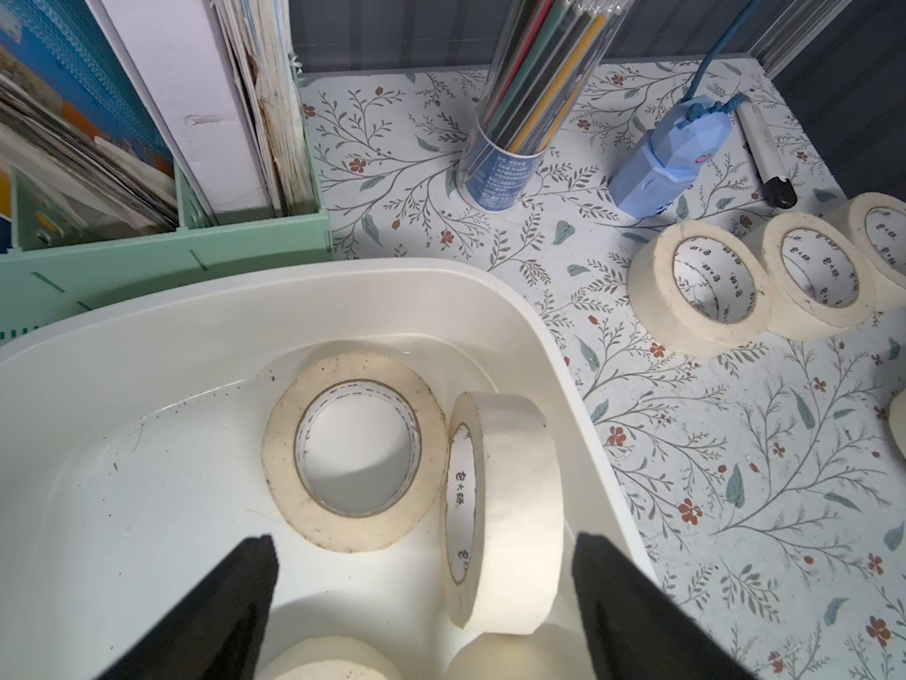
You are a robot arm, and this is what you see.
Switching this landscape shot to portrait by rotating it 90 degrees to the right, is the flat roll at (353, 451) below or above the upright roll at (503, 512)?
[A] above
[B] below

A

Which would survive longer if the image were gradually cropped from the right: the upright roll at (503, 512) or the flat roll at (353, 451)?
[A] the upright roll
[B] the flat roll

B

Suppose a leash fixed at the camera lets a toy go as far as the upright roll at (503, 512) at most. Could the toy get to the flat roll at (353, 451)?
[A] yes
[B] no

B

